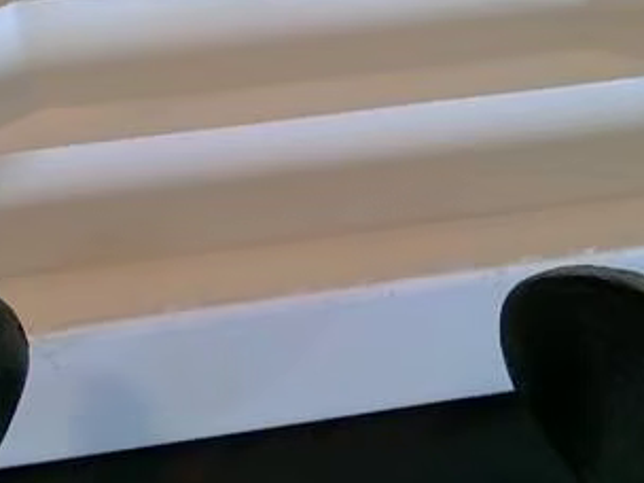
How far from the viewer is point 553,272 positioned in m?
0.097

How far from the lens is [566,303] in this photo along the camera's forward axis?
0.299 feet

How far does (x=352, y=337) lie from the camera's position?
150mm

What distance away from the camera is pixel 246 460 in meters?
0.167

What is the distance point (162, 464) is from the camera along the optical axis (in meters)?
0.165

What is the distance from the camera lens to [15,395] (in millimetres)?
96

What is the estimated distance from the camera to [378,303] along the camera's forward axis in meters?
0.145

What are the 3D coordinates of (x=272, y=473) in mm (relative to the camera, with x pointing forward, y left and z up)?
(167, 10, -45)

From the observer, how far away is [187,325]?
139 millimetres

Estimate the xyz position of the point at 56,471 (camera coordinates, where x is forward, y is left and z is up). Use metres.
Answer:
(0.161, 0.051, -0.045)

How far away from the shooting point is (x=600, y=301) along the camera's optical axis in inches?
3.44
